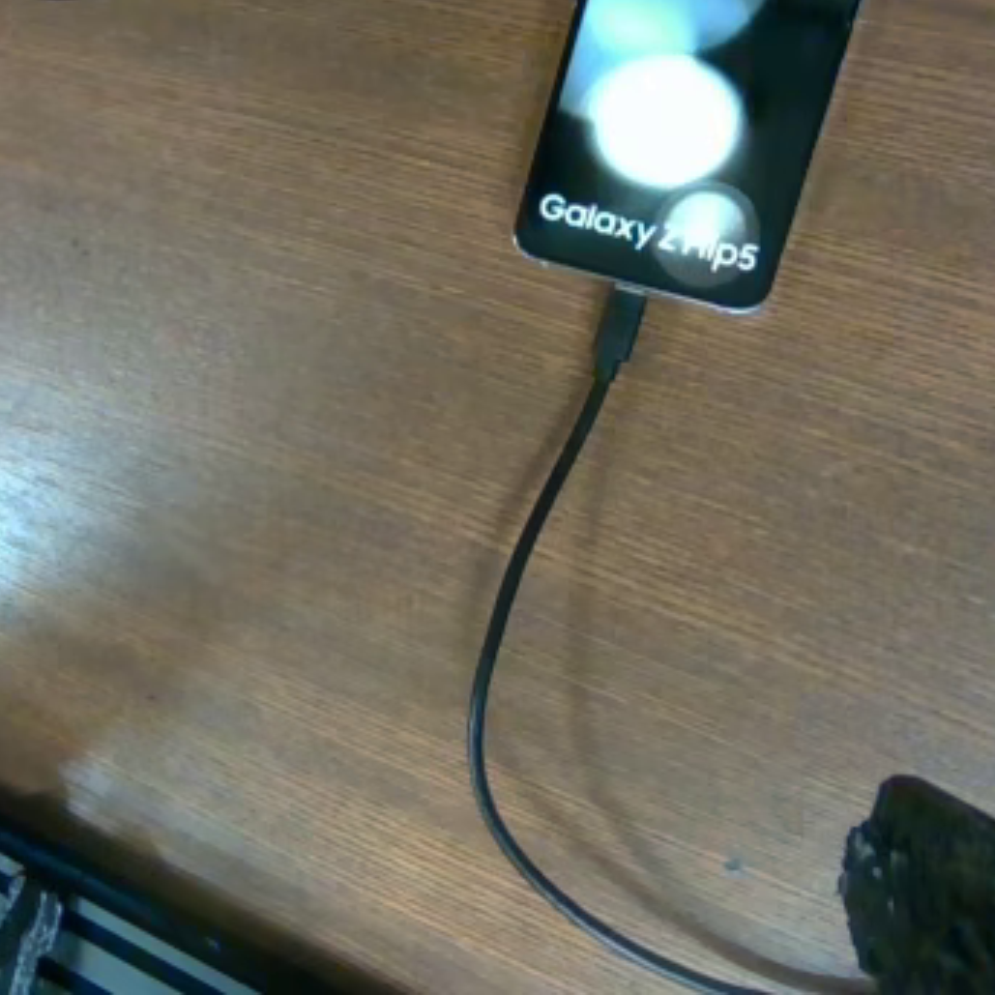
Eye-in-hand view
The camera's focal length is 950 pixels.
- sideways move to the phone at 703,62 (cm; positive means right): +8
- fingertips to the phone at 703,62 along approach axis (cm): 21
